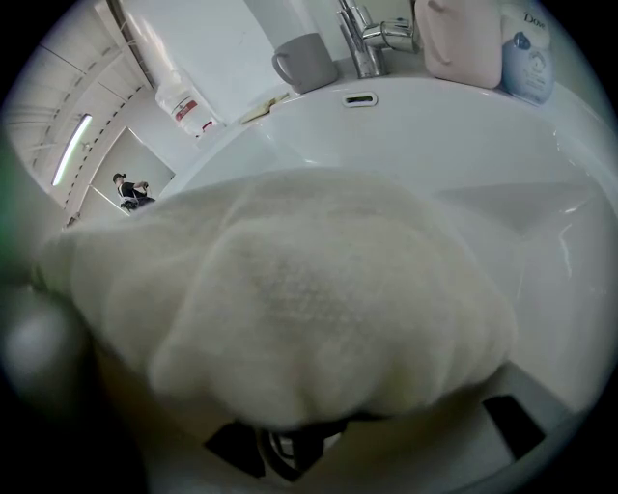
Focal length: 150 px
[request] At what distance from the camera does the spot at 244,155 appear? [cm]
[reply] 33.3 centimetres
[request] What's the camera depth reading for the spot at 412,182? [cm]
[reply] 16.7 centimetres
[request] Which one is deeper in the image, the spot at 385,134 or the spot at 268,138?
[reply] the spot at 268,138
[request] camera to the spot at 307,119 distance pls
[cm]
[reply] 22.5 centimetres
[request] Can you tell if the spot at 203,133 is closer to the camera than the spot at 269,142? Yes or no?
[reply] no
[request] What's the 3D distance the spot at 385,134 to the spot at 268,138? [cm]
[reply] 30.8 centimetres
